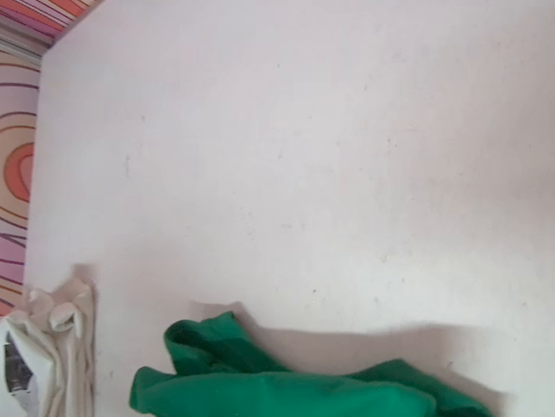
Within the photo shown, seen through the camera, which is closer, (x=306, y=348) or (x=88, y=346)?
(x=306, y=348)

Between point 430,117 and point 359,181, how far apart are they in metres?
0.052

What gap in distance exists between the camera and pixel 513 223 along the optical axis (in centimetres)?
16.6

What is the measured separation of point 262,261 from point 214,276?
2.18 inches

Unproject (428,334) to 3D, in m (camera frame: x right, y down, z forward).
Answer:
(0.076, 0.060, 0.185)

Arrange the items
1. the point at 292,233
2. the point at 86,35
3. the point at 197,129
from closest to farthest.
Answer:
the point at 292,233 → the point at 197,129 → the point at 86,35

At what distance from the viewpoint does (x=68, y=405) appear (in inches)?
16.78

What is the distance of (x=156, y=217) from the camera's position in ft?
1.312

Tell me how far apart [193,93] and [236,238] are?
143 mm

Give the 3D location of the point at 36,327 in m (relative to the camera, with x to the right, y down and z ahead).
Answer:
(-0.237, 0.116, 0.435)

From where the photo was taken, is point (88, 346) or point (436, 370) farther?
point (88, 346)

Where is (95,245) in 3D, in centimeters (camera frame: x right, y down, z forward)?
(-20.0, 4.4, 48.9)

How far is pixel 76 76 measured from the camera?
1.975 feet

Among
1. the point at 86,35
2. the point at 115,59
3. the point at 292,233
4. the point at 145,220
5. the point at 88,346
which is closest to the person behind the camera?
the point at 292,233

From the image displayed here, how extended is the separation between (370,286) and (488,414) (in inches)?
3.40

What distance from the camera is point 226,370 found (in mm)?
272

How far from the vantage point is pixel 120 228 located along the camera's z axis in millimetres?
450

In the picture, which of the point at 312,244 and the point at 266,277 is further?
the point at 266,277

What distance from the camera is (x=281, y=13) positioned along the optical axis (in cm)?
31.3

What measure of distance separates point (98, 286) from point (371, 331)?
356mm

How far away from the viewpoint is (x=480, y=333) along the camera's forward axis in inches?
6.57

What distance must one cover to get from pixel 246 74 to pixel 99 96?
0.899 ft

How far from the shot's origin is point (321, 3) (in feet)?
0.934
